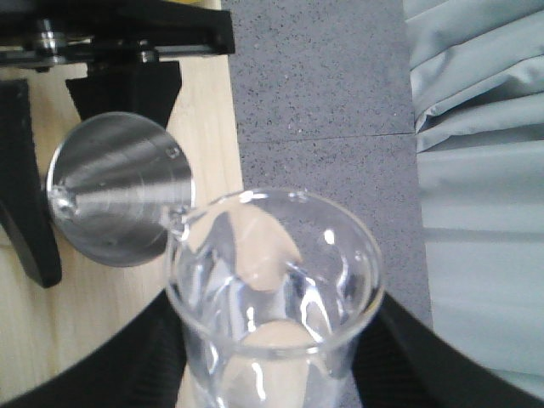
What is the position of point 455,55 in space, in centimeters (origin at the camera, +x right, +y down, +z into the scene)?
(22.2, -17.2, 51.8)

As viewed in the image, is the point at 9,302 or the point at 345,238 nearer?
the point at 345,238

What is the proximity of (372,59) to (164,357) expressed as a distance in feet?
1.55

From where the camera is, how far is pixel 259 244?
11.1 cm

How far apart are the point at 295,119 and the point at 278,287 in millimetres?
294

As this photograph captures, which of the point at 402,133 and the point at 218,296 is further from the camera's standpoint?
the point at 402,133

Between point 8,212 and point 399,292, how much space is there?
0.48 m

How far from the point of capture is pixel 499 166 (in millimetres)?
490

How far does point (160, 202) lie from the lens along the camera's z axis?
135 mm

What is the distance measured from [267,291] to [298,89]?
1.016 feet

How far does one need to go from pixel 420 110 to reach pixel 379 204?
0.490ft

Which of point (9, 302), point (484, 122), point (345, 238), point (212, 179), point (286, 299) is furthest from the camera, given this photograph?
point (484, 122)

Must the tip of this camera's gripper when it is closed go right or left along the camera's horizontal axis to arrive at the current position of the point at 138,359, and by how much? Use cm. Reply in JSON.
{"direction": "left", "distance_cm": 2.6}

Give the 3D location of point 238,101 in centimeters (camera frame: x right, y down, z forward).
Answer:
(-3.1, -7.9, 35.0)

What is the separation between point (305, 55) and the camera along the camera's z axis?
1.349ft

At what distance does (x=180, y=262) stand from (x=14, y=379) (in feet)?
0.59

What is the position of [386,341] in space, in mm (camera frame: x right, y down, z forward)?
(23, 30, 87)

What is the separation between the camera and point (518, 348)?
0.50m

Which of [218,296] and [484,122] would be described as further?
[484,122]

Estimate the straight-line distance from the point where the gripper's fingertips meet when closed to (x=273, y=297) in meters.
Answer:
0.009

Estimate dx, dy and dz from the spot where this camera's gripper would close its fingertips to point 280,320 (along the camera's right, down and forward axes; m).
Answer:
(0.001, 0.007, 0.012)

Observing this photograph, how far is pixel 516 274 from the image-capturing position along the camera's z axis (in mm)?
515

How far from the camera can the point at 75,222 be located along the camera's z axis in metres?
0.12

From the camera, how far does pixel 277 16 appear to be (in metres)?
0.39

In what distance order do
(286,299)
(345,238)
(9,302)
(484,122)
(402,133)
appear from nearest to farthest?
(345,238), (286,299), (9,302), (484,122), (402,133)

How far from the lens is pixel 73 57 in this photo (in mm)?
135

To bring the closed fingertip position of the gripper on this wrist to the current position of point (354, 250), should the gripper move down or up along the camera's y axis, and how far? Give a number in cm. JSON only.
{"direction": "up", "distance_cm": 1.8}
